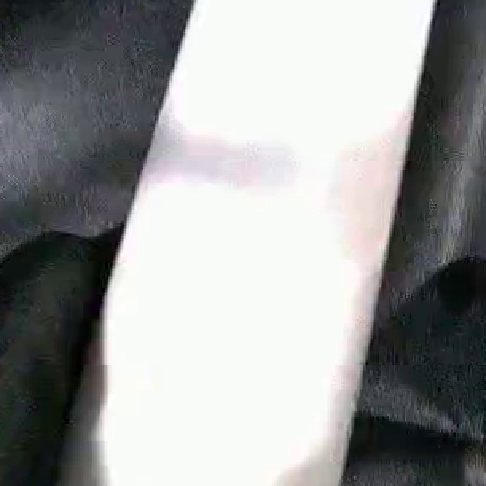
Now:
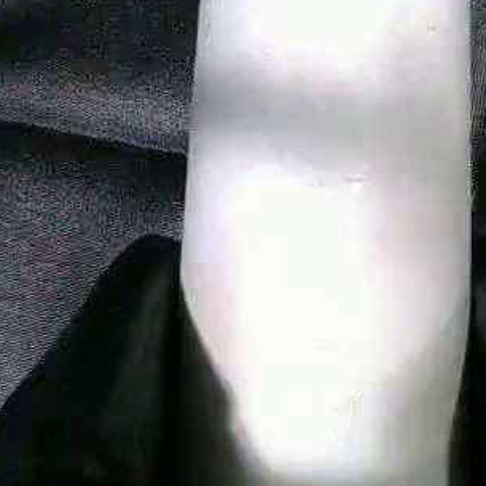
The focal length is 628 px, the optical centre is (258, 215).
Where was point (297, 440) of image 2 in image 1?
out of view
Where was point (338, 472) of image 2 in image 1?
out of view
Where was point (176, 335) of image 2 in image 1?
on the gripper
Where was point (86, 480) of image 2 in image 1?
on the gripper
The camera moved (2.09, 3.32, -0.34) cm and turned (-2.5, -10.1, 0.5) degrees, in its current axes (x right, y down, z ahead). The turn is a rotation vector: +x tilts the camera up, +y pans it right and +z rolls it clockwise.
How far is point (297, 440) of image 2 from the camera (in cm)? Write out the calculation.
In image 1: out of view, so can't triangulate
Estimated depth ≈ 7.2 cm
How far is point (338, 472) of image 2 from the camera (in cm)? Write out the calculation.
In image 1: out of view, so can't triangulate
Estimated depth ≈ 7.2 cm
